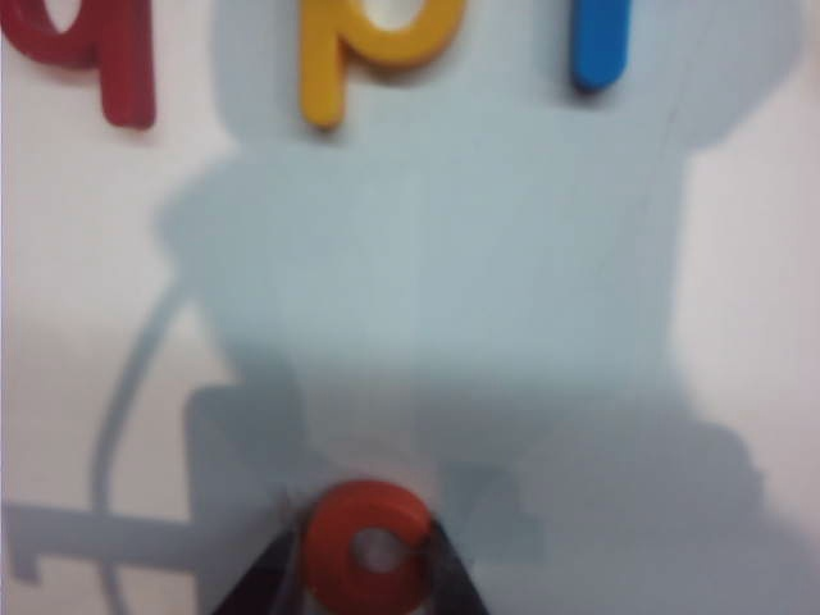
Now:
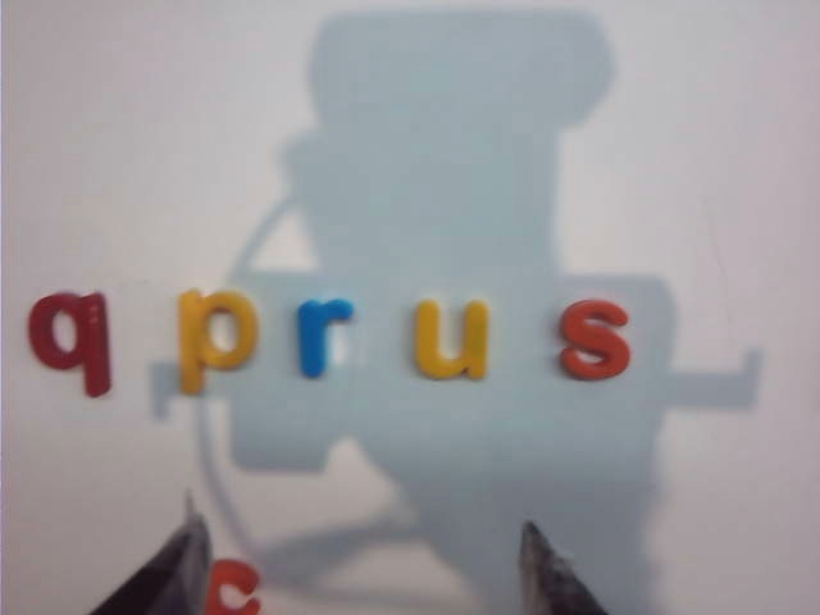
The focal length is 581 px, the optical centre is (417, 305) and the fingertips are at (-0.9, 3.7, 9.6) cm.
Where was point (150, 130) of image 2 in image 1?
out of view
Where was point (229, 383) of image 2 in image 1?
[401, 113]
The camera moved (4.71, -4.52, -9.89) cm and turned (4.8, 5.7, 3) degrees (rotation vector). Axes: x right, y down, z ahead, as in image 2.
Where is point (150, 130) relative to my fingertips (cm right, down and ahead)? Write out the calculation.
Match in image 1: out of view, so can't triangulate
Estimated depth ≈ 17.3 cm
Right of the camera = (x - centre x) · depth / focal length = (150 - 417) · 17.3 / 581 = -8.0 cm
Down from the camera = (y - centre y) · depth / focal length = (130 - 305) · 17.3 / 581 = -5.2 cm
Offset = (right, down, depth) - fingertips = (-8.0, -5.2, 17.3) - (-0.9, 3.7, 9.6) = (-7.1, -8.9, 7.7) cm
Would closing now pinch that exact spot? no
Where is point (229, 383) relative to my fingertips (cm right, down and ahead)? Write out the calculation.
Match in image 1: (401, 113)
Lens distortion: small
Corrected for the turn = (401, 113) rotated by (-4.8, -5.7, -3) degrees = (335, 167)
Disparity in y = 167 - 383 = -216 px
Pixels from centre = 167 - 305 = -138 px
Depth = (focal length · move down - pixels from centre · move ahead) / disparity = (581 · (-4.52) - (-138) · (-9.89)) / (-216) = (-2626.12 - 1364.82) / (-216) = -3990.94 / (-216) = 18.5 cm
Right of the camera = (x - centre x) · depth / focal length = (229 - 417) · 18.5 / 581 = -6.0 cm
Down from the camera = (y - centre y) · depth / focal length = (383 - 305) · 18.5 / 581 = 2.5 cm
Offset = (right, down, depth) - fingertips = (-6.0, 2.5, 18.5) - (-0.9, 3.7, 9.6) = (-5.1, -1.2, 8.9) cm
Would closing now pinch that exact spot? no
